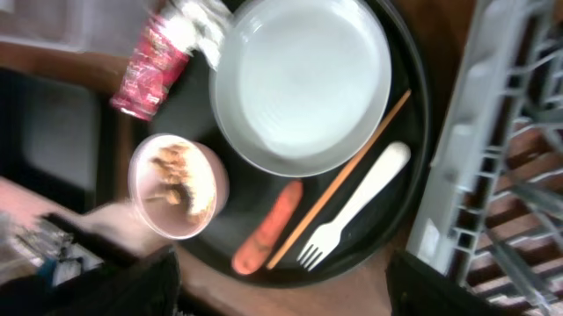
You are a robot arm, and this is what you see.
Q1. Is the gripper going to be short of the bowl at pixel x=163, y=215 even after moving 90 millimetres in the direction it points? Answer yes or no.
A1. yes

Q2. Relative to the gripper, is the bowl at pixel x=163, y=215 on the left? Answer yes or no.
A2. yes

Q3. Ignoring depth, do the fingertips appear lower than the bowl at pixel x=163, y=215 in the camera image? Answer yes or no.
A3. yes

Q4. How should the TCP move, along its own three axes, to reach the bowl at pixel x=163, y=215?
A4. left: 144 millimetres; down: 139 millimetres; forward: 215 millimetres

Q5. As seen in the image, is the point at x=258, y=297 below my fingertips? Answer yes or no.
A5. yes

